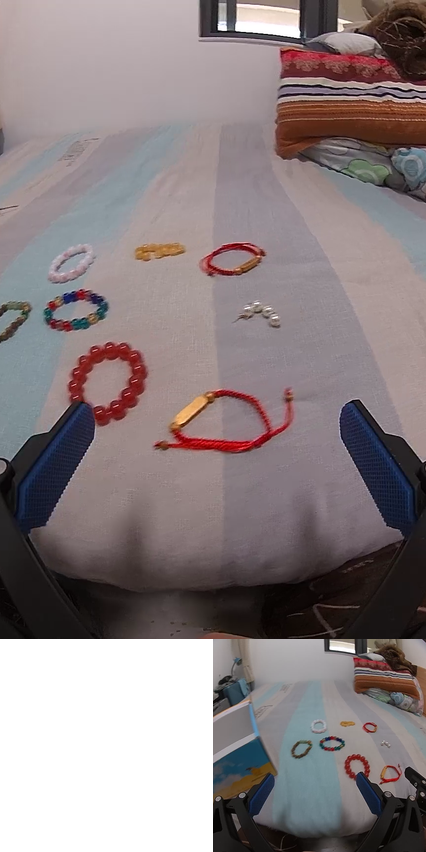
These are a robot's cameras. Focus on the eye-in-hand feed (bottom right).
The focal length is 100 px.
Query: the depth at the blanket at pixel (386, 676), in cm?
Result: 57.8 centimeters
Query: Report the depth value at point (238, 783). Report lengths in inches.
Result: 6.0 inches
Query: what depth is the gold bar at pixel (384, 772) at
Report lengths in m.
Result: 0.217 meters
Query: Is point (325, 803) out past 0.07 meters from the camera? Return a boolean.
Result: True
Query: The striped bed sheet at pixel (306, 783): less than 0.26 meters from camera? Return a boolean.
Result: True
